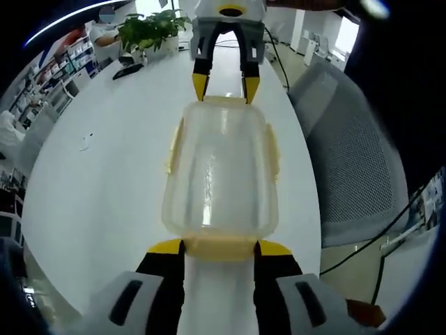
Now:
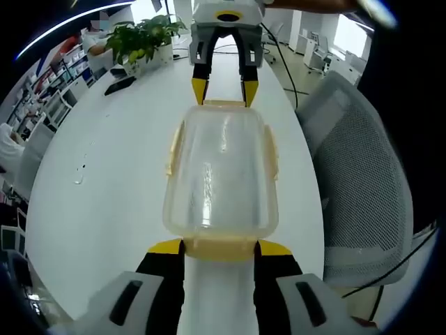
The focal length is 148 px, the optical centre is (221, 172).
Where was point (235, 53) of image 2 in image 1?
[237, 48]
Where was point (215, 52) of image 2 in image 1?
[217, 46]
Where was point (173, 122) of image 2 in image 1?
[178, 96]
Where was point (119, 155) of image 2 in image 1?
[127, 122]
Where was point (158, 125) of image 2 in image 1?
[165, 99]
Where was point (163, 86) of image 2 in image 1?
[169, 71]
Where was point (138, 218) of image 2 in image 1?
[140, 168]
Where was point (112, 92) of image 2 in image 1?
[120, 77]
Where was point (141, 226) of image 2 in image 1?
[142, 175]
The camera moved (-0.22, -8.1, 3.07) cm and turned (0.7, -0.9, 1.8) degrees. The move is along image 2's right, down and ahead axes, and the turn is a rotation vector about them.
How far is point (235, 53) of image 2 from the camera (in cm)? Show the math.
In image 1: (237, 48)
Lens distortion: too large to triangulate
Depth by eye ≈ 59.7 cm
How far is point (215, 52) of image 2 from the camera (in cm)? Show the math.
In image 1: (217, 46)
Lens distortion: too large to triangulate
Depth by eye ≈ 60.6 cm
